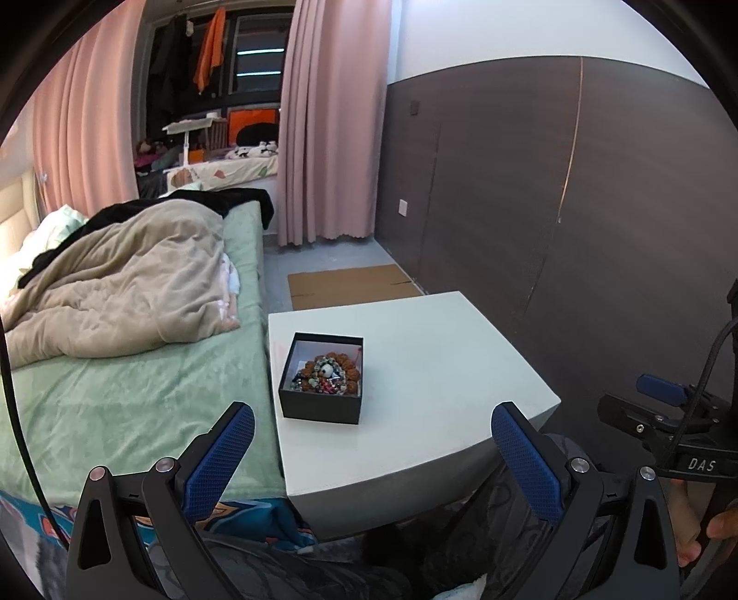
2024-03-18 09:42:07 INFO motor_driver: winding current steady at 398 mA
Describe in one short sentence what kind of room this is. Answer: It is a bedroom.
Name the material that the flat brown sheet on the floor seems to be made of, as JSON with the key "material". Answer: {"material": "cardboard"}
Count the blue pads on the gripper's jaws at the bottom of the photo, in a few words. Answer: Two blue pads
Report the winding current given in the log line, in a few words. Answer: 398 mA
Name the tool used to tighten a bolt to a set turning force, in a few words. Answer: A torque wrench
Distance from the bed near (139, 383) to the surface at (393, 418) (millimetres)? Answer: 424 mm
